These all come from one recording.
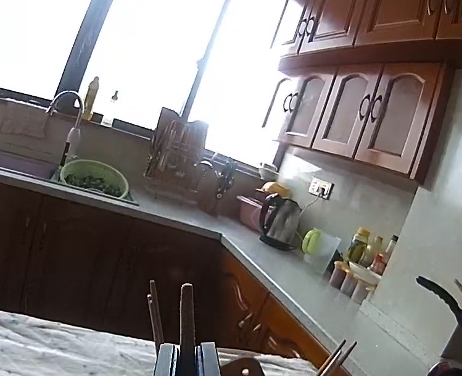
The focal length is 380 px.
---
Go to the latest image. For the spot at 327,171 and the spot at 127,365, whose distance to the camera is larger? spot at 327,171
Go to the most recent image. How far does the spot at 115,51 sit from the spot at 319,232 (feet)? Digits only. 4.7
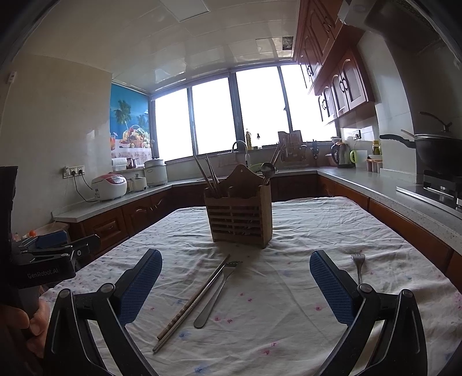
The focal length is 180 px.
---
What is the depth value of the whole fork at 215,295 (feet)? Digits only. 0.8
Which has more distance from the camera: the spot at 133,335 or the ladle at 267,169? ladle at 267,169
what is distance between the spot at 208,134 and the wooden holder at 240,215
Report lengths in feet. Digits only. 7.2
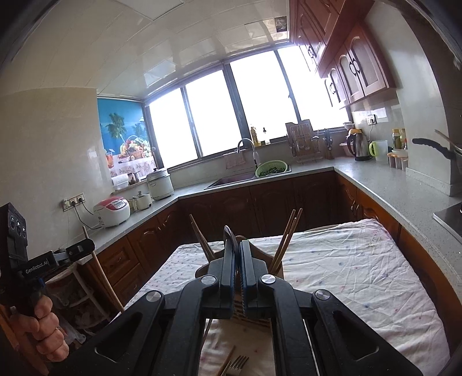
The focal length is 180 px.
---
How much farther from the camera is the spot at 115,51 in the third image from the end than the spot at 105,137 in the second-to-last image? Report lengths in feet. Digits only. 1.7
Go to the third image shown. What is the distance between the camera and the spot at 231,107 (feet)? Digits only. 6.6
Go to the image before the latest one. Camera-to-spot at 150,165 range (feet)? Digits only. 5.9
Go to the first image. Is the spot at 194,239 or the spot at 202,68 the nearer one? spot at 194,239
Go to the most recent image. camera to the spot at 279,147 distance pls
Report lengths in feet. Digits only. 5.8
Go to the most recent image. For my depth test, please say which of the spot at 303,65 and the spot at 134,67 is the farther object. spot at 303,65
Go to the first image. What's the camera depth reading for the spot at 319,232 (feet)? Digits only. 4.9
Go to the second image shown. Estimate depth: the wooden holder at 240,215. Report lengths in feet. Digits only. 1.3
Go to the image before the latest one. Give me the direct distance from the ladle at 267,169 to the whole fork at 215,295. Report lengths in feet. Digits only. 0.9
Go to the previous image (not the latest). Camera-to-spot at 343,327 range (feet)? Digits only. 0.5
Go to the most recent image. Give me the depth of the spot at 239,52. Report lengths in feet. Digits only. 5.4
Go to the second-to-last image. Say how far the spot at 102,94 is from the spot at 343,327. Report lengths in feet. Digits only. 7.7
